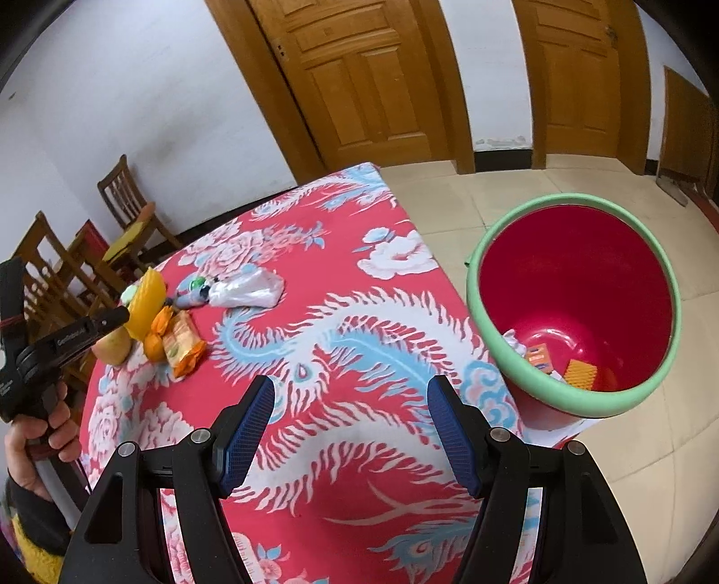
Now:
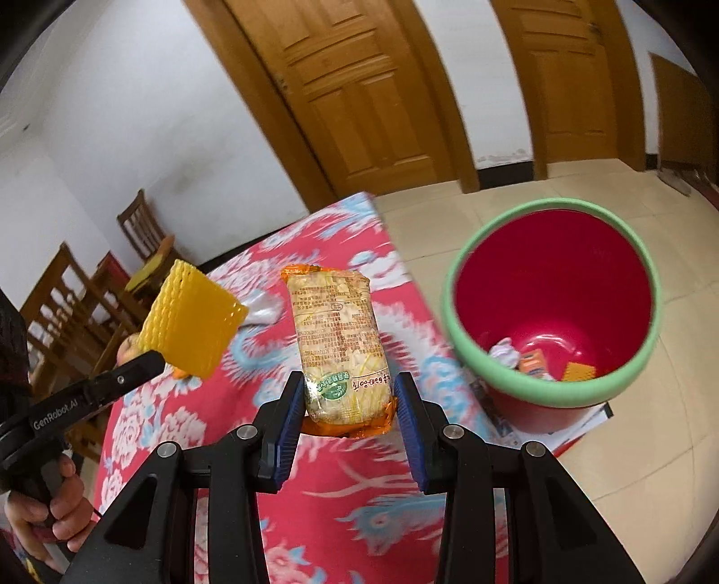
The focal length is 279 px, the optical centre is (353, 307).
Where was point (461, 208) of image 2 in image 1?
[454, 189]
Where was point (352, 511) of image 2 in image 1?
[388, 540]
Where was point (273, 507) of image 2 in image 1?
[286, 534]
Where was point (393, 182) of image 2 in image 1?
[385, 157]
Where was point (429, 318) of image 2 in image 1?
[467, 315]
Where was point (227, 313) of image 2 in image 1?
moved
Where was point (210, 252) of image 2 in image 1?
[191, 220]
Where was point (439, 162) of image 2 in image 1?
[435, 141]
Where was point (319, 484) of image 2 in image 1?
[345, 510]
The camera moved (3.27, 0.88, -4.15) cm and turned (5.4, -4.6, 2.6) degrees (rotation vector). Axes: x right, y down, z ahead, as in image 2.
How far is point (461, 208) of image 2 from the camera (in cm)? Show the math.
In image 1: (454, 189)
Lens distortion: too large to triangulate
Depth by eye: about 127.2 cm
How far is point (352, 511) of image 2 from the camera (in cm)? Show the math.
In image 1: (388, 540)
Lens distortion: too large to triangulate
Depth by eye: about 13.6 cm
